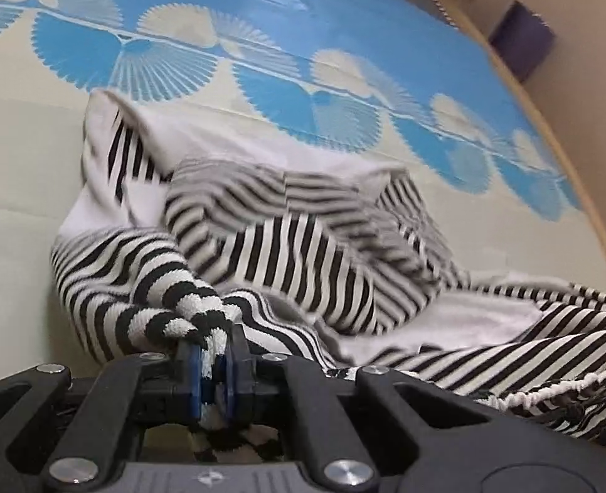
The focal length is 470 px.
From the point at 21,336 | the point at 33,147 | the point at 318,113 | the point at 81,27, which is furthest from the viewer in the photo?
the point at 318,113

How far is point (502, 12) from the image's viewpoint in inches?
61.91

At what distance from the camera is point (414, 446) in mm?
71

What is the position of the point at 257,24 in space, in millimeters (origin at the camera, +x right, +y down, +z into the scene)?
(-74, -414, 804)

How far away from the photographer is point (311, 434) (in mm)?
72

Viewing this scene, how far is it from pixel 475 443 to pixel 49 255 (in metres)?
0.393

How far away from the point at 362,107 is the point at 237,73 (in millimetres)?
243

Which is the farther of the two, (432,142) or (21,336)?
(432,142)

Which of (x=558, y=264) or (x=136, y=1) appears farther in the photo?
(x=558, y=264)

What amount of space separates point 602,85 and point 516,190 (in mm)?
821

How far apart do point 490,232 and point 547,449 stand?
80.1 cm

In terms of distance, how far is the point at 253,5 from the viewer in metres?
0.836

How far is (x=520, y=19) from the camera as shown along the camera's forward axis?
4.896 ft

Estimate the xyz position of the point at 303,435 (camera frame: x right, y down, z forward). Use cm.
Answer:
(0.1, 3.1, 7.2)

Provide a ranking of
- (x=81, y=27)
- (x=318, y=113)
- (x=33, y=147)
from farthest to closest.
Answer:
1. (x=318, y=113)
2. (x=81, y=27)
3. (x=33, y=147)

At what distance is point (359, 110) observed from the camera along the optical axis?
793mm

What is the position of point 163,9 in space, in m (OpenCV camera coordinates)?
(-0.224, -0.402, 0.693)

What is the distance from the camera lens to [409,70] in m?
1.004

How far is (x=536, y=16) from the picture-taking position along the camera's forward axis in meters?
1.442

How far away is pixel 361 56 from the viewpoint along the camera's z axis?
3.041ft

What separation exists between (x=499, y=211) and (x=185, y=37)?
0.658 meters

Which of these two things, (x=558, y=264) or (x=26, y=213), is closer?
(x=26, y=213)

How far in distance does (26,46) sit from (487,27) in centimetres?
171.4
